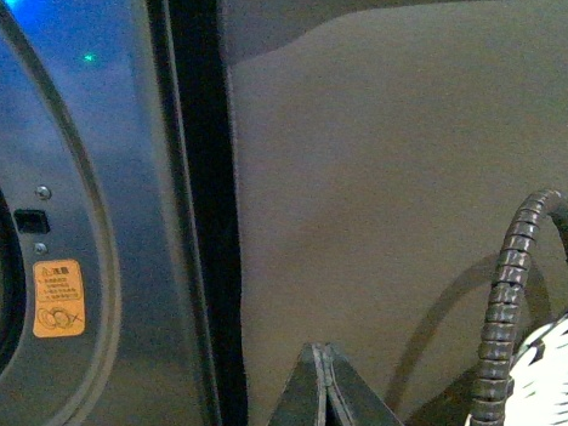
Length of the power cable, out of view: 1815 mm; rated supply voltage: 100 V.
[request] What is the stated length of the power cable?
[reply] The stated length of the power cable is 1815 mm.
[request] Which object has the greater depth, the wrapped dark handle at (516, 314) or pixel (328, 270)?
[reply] pixel (328, 270)
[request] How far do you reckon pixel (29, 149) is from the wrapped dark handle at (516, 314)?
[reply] 0.240 metres
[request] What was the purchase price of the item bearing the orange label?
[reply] The photo cannot reveal its price.
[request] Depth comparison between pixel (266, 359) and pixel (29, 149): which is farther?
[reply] pixel (266, 359)
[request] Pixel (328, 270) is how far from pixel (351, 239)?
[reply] 0.025 metres
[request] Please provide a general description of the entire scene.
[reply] The view is dominated by smooth grey, metallic-looking surfaces, with a dark vertical gap between two of them. An orange label is affixed to the surface on the left, and a curved, ribbed dark piece stands at the right in front of something white. The pointed tip of the gripper is visible at the bottom.
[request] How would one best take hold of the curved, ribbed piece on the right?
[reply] Grasp it gently around its curved section.
